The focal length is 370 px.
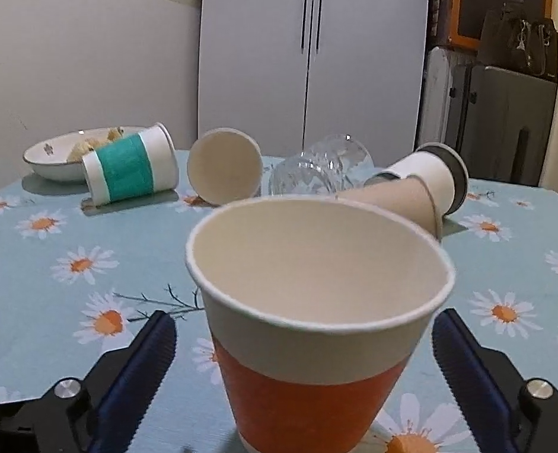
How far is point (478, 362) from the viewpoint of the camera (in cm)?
7.8

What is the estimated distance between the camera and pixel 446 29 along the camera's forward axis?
111.0cm

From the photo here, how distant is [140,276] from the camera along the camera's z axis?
24.0 cm

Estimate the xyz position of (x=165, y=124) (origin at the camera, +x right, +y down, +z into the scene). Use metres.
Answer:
(-0.464, -0.411, 1.394)

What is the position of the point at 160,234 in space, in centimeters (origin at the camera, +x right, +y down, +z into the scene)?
(-10.1, 0.7, 29.9)

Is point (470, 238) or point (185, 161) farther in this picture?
point (185, 161)

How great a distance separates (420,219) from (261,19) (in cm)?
149.9

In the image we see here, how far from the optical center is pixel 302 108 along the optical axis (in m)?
1.549

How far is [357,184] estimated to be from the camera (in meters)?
0.303

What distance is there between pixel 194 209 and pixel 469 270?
25.2 centimetres

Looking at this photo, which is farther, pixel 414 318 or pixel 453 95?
pixel 453 95

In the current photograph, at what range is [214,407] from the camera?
0.487ft

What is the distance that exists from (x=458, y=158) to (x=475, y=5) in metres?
1.140

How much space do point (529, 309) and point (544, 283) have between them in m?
0.050

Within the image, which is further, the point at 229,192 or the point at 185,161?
the point at 185,161

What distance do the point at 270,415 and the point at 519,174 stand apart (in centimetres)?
122.8

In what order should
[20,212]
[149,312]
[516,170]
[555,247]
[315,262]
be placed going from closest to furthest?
[315,262] < [149,312] < [555,247] < [20,212] < [516,170]

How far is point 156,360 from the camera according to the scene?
97mm

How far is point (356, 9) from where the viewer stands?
1.327 m

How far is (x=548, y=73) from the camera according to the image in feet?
2.887

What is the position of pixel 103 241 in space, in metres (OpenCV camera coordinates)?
(-0.148, 0.013, 0.281)

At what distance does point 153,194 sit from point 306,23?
1333 millimetres

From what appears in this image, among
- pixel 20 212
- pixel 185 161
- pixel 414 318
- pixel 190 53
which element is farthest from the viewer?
pixel 190 53
